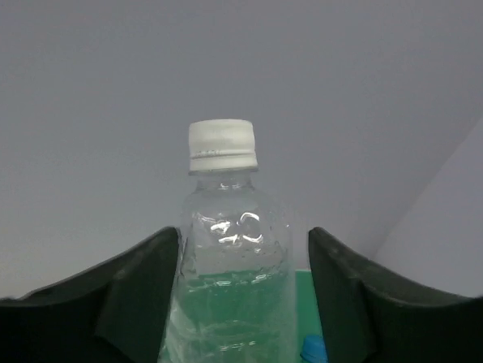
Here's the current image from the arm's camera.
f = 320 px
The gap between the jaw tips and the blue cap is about 8 inches.
